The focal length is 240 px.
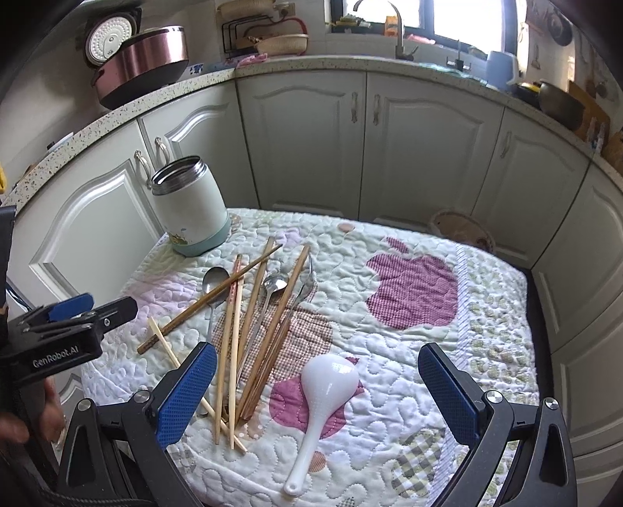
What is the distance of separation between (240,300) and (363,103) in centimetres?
71.1

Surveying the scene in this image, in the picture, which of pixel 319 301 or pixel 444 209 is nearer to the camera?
pixel 319 301

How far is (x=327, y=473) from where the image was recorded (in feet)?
0.52

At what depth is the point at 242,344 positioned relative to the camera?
240 millimetres

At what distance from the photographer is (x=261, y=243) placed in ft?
1.11

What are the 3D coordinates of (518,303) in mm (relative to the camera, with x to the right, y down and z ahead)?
(295, 38, 251)

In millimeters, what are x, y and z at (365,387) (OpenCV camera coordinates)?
(49, 105, 208)

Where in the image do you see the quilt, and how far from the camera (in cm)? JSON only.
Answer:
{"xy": [412, 288], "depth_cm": 27.9}

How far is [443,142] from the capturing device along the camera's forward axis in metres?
0.62

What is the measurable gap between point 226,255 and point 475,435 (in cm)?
33.8

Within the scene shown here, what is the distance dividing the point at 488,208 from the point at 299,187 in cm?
77.9

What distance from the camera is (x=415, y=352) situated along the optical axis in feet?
0.74

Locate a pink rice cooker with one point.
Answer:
(140,62)

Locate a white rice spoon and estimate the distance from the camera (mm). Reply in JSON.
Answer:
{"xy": [324, 390], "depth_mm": 204}

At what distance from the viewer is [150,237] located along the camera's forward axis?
0.51 metres

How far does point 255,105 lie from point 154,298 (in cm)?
76.5

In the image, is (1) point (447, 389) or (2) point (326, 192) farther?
(2) point (326, 192)

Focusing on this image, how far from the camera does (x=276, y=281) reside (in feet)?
0.96

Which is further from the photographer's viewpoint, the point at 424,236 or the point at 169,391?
the point at 424,236

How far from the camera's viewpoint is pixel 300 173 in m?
0.89
